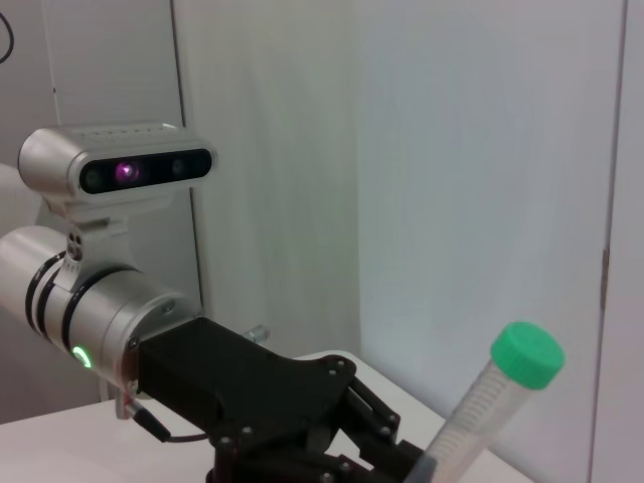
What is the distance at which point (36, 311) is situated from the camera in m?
0.31

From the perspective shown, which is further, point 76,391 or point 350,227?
point 76,391

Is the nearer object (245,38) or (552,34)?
(552,34)

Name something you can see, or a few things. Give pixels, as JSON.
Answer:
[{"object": "tube", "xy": [499, 396]}]

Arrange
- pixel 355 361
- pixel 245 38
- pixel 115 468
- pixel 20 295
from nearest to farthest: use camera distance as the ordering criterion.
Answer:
1. pixel 20 295
2. pixel 115 468
3. pixel 355 361
4. pixel 245 38

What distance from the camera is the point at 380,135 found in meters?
0.74

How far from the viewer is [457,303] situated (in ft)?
2.14

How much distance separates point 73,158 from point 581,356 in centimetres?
42.5

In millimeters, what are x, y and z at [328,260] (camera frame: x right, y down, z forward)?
(-1, 37, 1308)

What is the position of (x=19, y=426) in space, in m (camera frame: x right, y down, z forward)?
(-0.345, 0.205, 0.687)

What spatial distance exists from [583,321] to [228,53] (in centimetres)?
137.2

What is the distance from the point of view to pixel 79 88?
1955 mm

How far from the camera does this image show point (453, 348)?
67.1cm

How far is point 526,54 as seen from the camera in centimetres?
51.3

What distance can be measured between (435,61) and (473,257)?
202mm

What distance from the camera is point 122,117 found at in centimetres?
201.4

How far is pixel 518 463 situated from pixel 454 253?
0.707ft

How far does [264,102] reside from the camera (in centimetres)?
150.2
